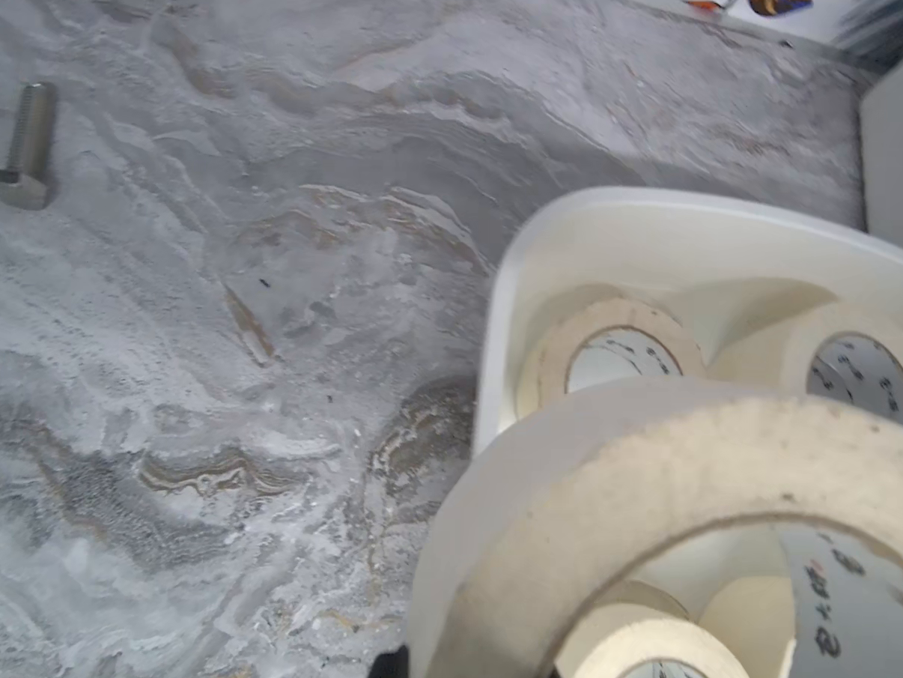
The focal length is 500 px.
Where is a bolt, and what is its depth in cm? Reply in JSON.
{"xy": [16, 183], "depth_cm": 25.5}
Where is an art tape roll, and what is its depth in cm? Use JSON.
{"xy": [835, 352], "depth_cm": 32.9}
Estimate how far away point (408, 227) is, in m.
0.322
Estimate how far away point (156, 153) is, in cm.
29.5
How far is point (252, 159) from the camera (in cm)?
30.7
